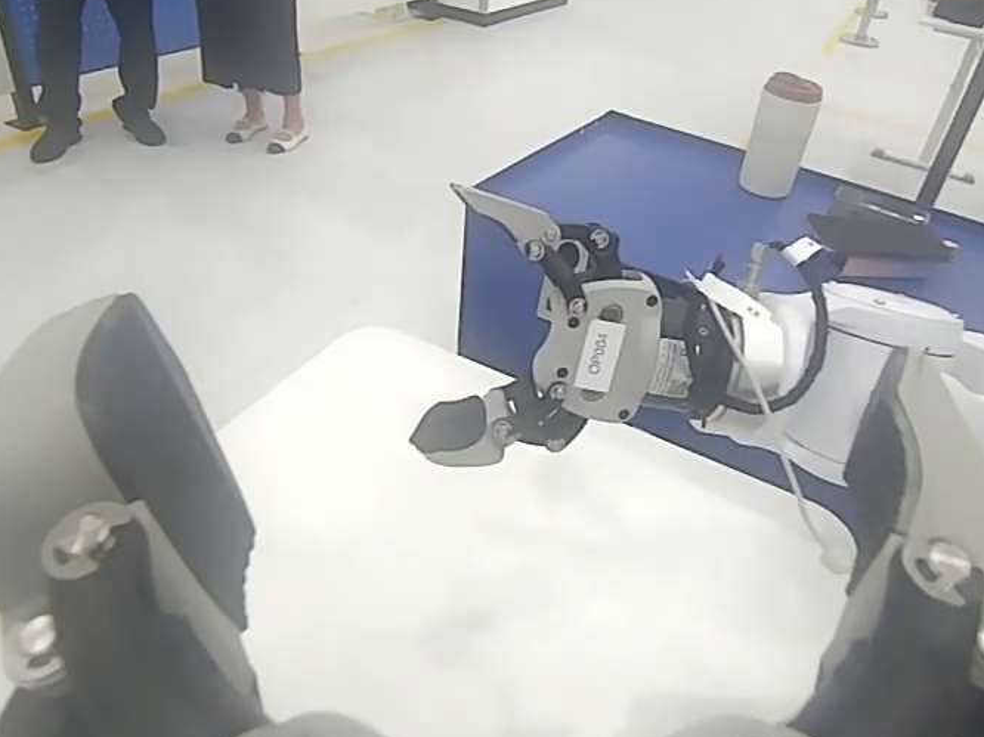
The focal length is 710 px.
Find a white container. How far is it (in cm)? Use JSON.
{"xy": [788, 107], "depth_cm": 88.7}
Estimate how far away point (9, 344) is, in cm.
177.2
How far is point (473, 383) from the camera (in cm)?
79.6
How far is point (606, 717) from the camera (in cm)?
51.1
